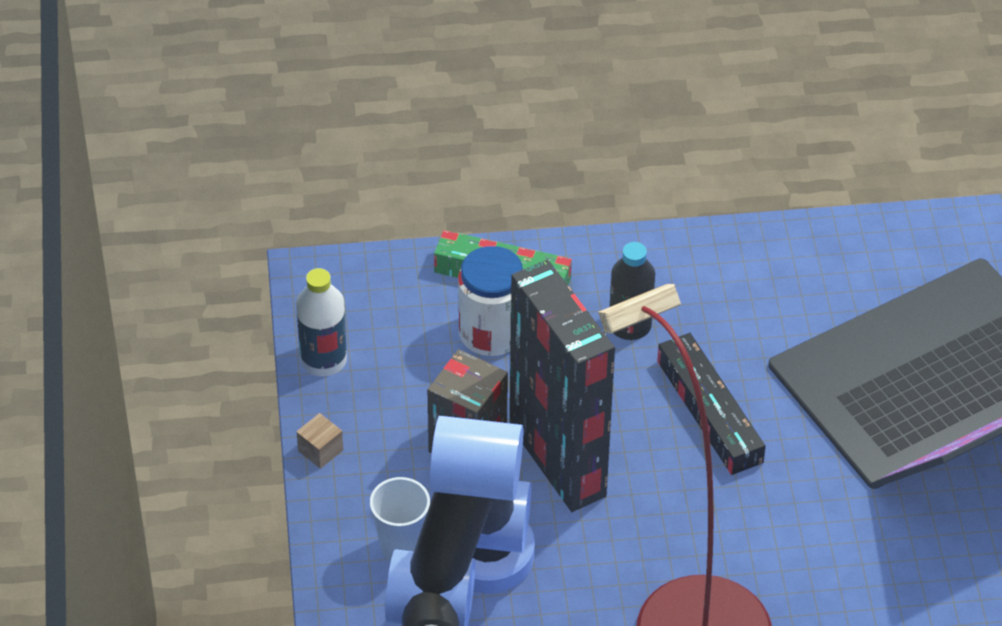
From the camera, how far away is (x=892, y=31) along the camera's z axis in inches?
211.50

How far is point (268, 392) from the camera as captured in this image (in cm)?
482.2

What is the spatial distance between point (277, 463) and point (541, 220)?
68.2cm

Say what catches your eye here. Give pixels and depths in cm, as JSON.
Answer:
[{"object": "block", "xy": [319, 440], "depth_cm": 364.9}, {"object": "cup", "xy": [398, 513], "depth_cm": 358.5}]

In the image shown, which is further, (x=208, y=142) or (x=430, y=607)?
(x=208, y=142)

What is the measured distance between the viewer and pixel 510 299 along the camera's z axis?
145.96 inches

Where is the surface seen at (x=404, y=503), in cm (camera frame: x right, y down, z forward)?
(-11.8, 23.3, 357.2)

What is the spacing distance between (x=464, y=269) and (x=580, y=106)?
5.166ft

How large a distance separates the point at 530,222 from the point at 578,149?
0.638 ft

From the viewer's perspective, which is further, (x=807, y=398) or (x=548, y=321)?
(x=807, y=398)

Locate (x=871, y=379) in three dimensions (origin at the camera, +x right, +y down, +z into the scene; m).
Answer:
(0.475, 0.085, 3.754)

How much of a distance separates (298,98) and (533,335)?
72.51 inches

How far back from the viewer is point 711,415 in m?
3.682

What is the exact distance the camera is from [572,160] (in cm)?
516.0

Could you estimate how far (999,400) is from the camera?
3.732 meters

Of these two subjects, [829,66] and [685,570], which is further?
[829,66]

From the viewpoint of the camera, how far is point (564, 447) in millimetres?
3560

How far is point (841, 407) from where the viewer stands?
372.5 centimetres
